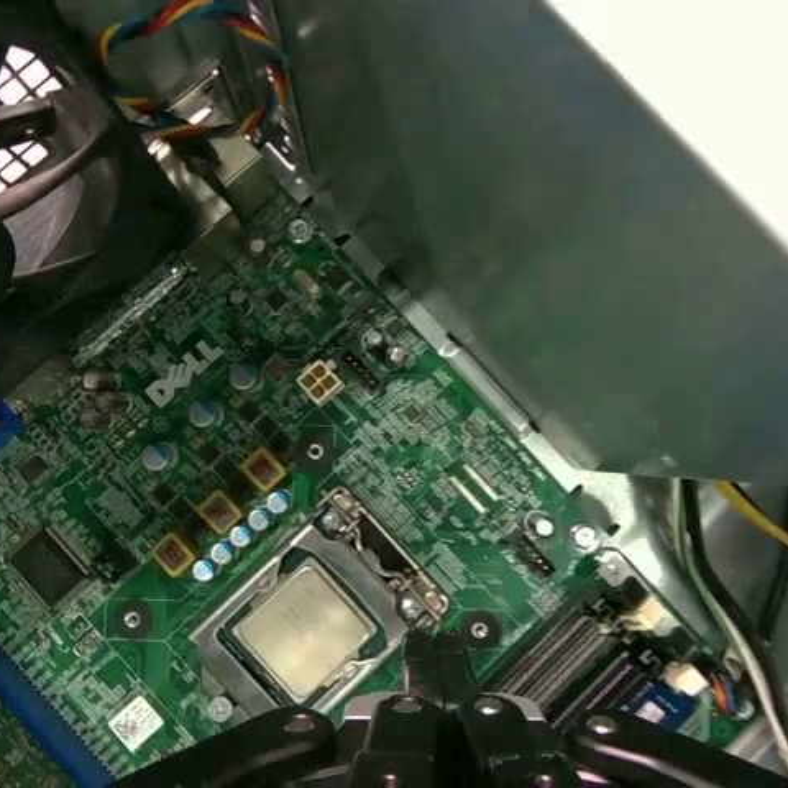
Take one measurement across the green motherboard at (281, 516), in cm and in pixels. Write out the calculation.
True size ≈ 16.1 cm
Endpoints: (61, 718), (449, 364)
Size in pixels = √((449 - 61)² + (718 - 364)²) = 525 px
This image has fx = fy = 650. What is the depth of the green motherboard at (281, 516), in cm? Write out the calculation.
Depth = focal length × true size / size in pixels = 650 × 16.1 / 525 = 19.9 cm
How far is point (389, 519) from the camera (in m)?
0.20
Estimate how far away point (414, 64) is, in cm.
10.2
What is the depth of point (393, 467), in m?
0.20
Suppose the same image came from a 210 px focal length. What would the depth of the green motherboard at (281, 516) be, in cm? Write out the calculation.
Depth = focal length × true size / size in pixels = 210 × 16.1 / 525 = 6.4 cm
